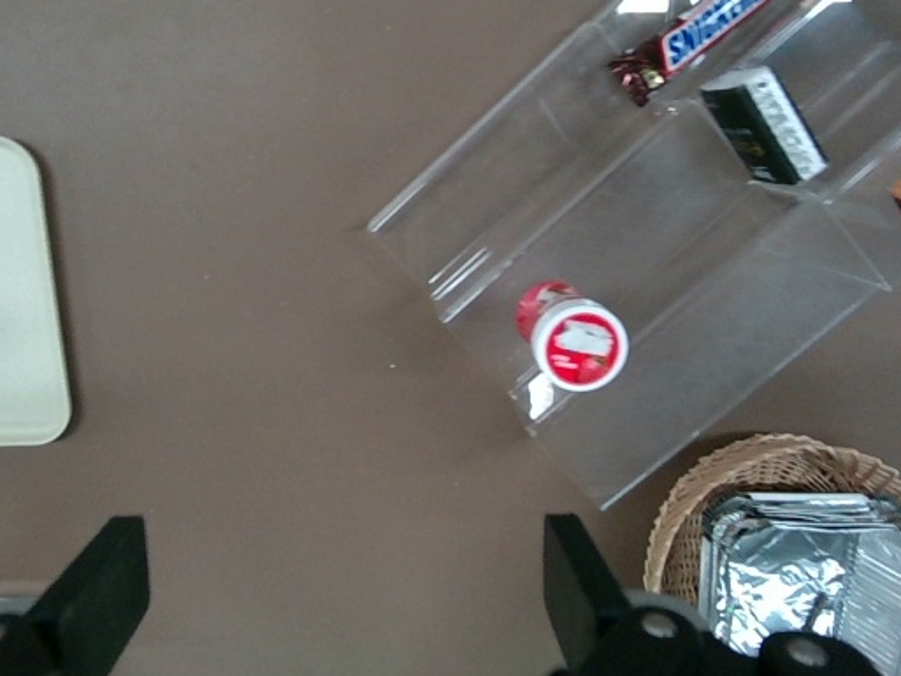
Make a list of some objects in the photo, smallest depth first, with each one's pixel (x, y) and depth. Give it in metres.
1. red white round container: [580, 345]; 0.402 m
2. chocolate bar: [752, 107]; 0.402 m

